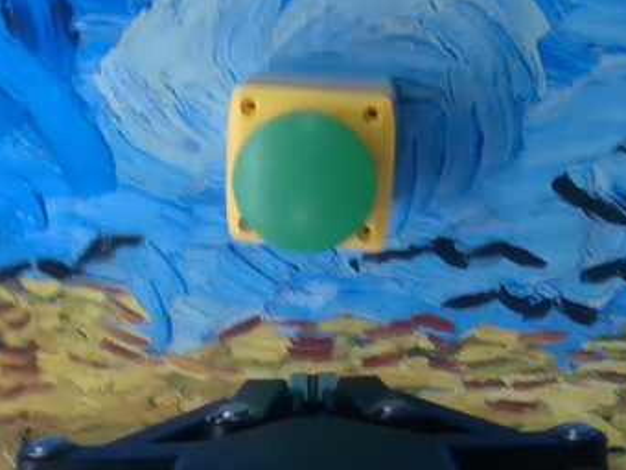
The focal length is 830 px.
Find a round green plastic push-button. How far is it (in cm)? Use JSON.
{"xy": [304, 168], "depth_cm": 33.8}
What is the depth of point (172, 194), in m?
0.438
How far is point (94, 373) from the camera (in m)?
0.465
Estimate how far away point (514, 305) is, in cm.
43.3
